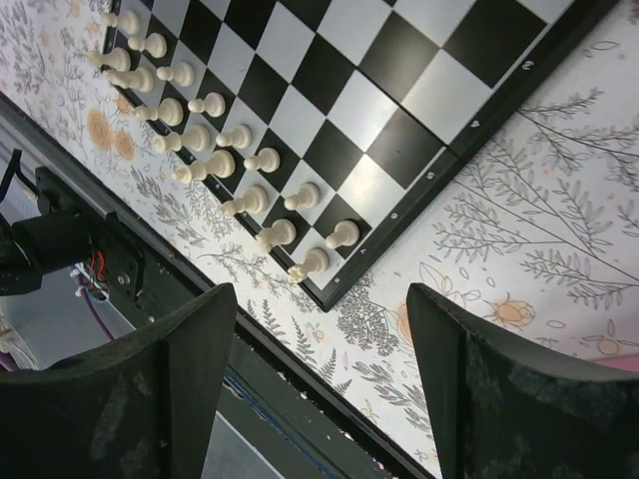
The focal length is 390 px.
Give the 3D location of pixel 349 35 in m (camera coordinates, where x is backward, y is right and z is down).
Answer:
(-0.204, 0.014, -0.110)

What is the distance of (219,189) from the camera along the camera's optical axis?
0.296m

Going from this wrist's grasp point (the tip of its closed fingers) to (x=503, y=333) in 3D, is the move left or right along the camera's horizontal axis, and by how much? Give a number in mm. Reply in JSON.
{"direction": "right", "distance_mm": 45}

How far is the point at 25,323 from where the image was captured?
0.690m

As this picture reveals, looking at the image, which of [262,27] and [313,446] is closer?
[262,27]

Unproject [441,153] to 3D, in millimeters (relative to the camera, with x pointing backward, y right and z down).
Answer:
(-199, 60, -46)

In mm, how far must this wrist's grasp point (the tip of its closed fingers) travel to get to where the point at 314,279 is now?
124

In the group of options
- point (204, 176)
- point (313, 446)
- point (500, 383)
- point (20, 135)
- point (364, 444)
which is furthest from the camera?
point (20, 135)

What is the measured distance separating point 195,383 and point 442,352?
0.066 meters

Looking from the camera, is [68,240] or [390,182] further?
[68,240]

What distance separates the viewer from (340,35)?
0.678ft

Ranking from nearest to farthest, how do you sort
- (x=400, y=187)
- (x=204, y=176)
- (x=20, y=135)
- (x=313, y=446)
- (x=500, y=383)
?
(x=500, y=383), (x=400, y=187), (x=204, y=176), (x=313, y=446), (x=20, y=135)

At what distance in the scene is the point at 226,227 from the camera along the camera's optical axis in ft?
1.082

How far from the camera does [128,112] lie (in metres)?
0.352

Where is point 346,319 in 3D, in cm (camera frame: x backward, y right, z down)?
(-29.1, 1.7, 5.6)

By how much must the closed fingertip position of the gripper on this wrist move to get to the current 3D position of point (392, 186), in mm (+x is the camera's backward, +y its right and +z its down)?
(-70, 41, -52)

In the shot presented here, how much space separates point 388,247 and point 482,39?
11.8cm

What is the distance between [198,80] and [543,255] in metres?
0.245

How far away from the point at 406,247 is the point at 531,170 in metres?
0.083

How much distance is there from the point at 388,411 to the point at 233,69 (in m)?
0.269

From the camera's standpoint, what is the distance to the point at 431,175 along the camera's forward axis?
20.6cm

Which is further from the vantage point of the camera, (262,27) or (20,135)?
(20,135)

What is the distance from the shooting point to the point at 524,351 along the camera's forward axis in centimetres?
8.0

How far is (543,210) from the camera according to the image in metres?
0.197

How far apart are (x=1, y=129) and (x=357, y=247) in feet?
1.734

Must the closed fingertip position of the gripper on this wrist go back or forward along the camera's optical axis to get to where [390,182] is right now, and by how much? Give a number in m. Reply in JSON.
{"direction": "forward", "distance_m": 0.070}

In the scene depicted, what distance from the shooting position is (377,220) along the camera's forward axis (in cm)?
23.2
